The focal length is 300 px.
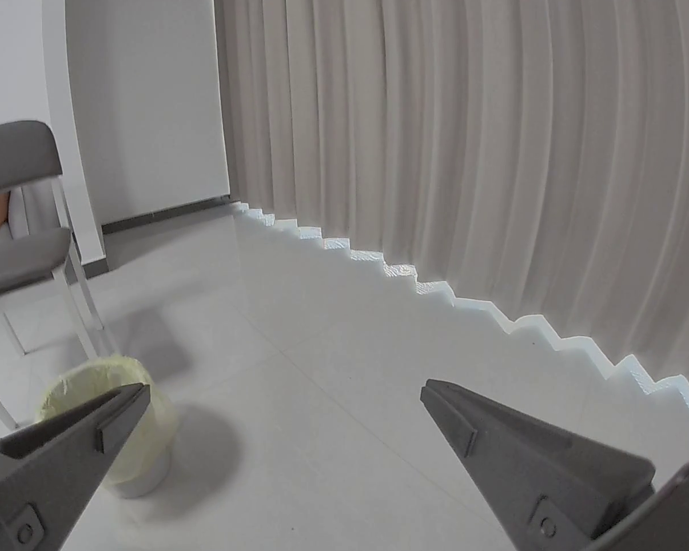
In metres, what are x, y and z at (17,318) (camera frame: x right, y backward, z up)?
(-1.438, -0.832, -0.250)

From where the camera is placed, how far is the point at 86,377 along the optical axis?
0.459m

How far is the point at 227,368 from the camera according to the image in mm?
831

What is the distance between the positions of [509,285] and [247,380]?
92.8 centimetres

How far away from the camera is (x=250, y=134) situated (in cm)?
182.8

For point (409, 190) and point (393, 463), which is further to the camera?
point (409, 190)

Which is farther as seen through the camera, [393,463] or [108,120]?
[108,120]

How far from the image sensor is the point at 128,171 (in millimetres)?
1671

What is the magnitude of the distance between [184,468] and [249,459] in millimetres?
147

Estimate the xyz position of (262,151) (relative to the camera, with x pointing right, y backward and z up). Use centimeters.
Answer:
(-52.3, -178.4, 81.4)

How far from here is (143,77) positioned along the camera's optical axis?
1.483m

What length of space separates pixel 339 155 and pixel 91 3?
2.020 metres

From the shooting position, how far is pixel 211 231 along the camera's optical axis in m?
1.829

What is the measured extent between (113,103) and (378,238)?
1964mm

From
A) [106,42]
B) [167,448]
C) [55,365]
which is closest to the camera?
[167,448]

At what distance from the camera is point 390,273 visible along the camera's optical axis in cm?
140.1

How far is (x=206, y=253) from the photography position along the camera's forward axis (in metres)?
1.521

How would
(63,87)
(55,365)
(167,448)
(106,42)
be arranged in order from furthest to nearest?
(106,42) > (63,87) > (55,365) > (167,448)

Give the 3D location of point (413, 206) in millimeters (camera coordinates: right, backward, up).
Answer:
(300, -1262, 289)

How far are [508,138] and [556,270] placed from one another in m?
0.454

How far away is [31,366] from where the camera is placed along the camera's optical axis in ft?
2.149

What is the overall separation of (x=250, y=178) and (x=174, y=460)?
1858 mm

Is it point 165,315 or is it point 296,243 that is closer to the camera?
point 165,315
